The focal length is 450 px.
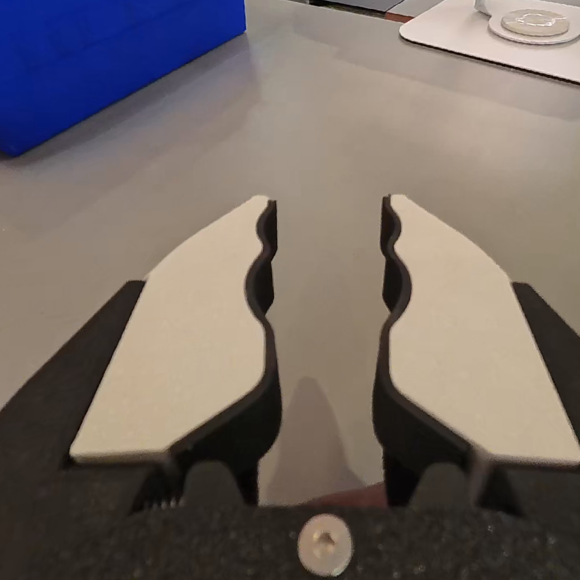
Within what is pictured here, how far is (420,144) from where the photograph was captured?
0.971 ft

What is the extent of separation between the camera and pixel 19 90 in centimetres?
30.8

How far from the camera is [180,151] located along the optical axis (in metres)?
0.32

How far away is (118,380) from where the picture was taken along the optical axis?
0.08m

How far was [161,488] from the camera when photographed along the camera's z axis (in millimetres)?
69

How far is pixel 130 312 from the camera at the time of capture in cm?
9.0

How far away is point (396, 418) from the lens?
7.3 centimetres

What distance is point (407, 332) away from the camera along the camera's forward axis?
81mm
